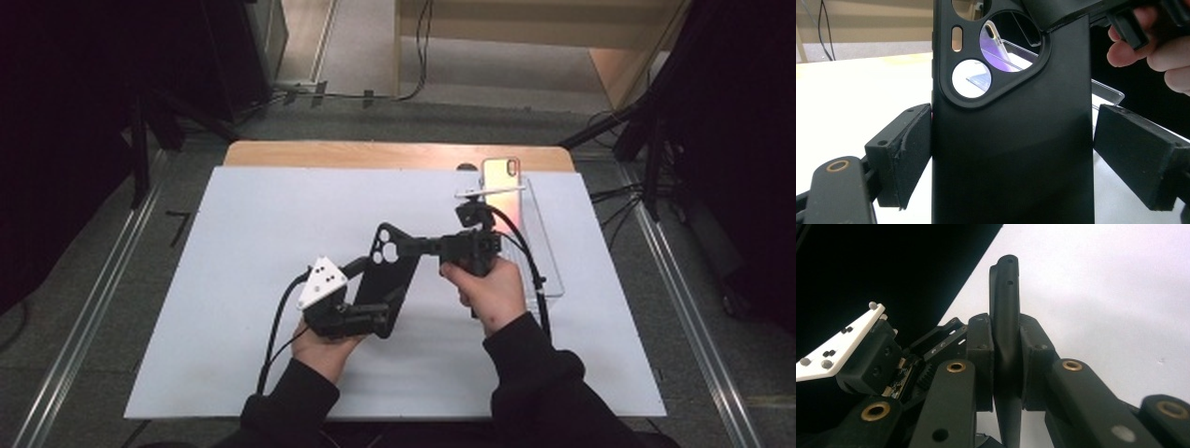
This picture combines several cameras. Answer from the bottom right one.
1. From where this photo was taken, how far away is the spot at pixel (1131, 325)? Tell me briefly.
Around 0.23 m.
2. What's the 3D distance the spot at pixel (868, 319) to the case at (1006, 348)? Tell me briefly.
Roughly 0.13 m.
3. How far away from the viewer does the case at (1006, 348) sit? Tell me briefly.
0.09 m from the camera.
4. whats closer to the camera the spot at pixel (987, 383) or the spot at pixel (868, 319)
Answer in a sentence.
The spot at pixel (987, 383) is closer to the camera.
5. Distance of the spot at pixel (998, 295) from the lens? Answer in a sentence.
It's roughly 0.10 m from the lens.
6. What's the camera depth reading for the spot at pixel (1136, 351)? Tell me briefly.
0.21 m, roughly.
7. I want to know how far the spot at pixel (1023, 435) is from the camera. Tell me briefly.
Approximately 0.26 m.
